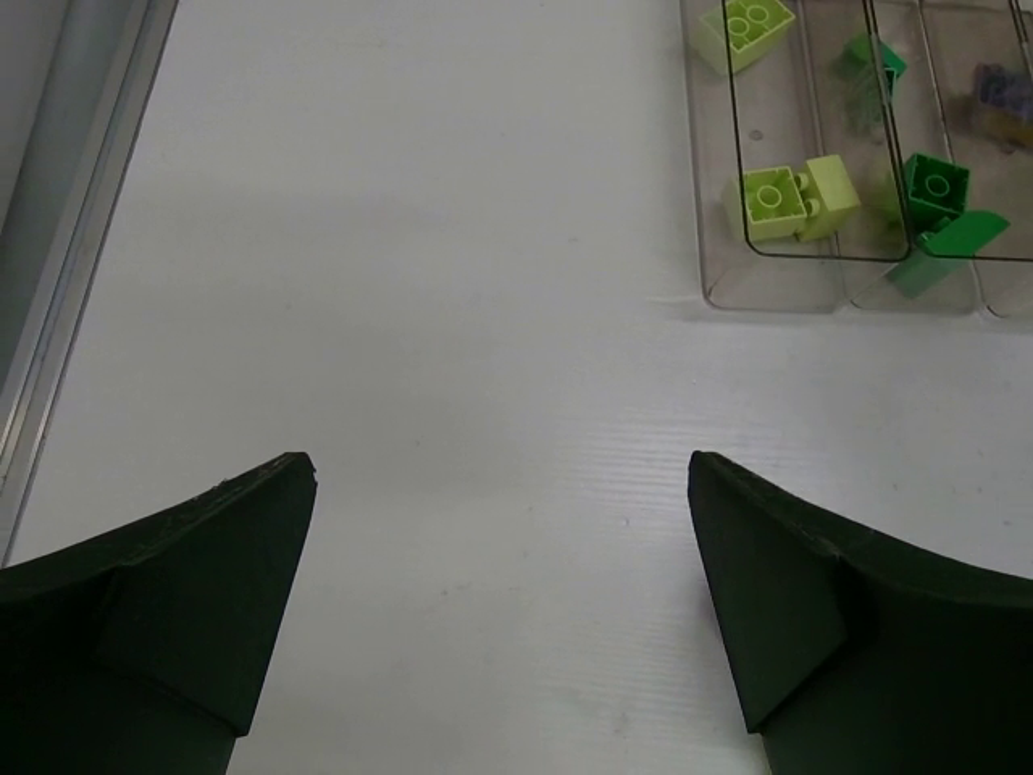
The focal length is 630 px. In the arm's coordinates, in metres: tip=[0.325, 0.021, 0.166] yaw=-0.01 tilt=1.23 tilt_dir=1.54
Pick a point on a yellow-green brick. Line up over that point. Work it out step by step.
Yellow-green brick: at (830, 194)
Where the gripper would land: (494, 542)
Error right in the image ≈ 0.172 m
Error up in the image ≈ 0.172 m
Image right, in the arm's axes = (cos(yaw), sin(yaw)) = (cos(-0.01), sin(-0.01)) = (1.000, -0.010)
Image up, in the arm's axes = (-sin(yaw), cos(yaw)) = (0.010, 1.000)
Move = error right × image right + error up × image up = 0.172 × (1.000, -0.010) + 0.172 × (0.010, 1.000) = (0.174, 0.170) m
Target = tip + move = (0.325, 0.021) + (0.174, 0.170) = (0.499, 0.191) m
Length of the move = √(0.174² + 0.170²) = 0.243 m
Lined up before moving (within 0.02 m)? 0.243 ≥ 0.02, so no
